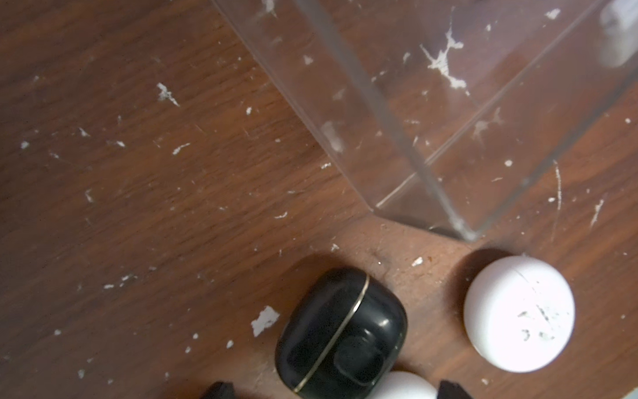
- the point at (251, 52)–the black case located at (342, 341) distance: 4.4 inches
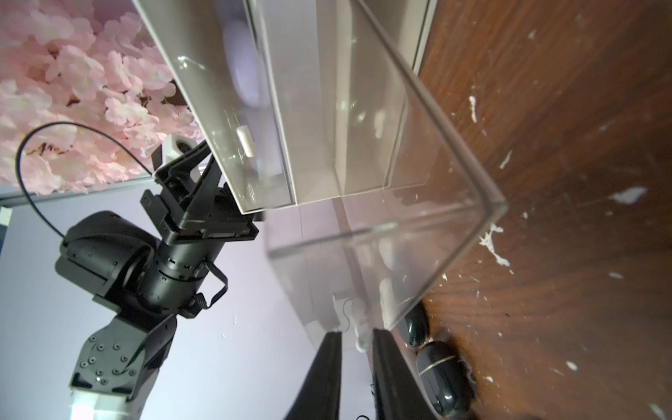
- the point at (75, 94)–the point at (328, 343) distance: 18.7 inches
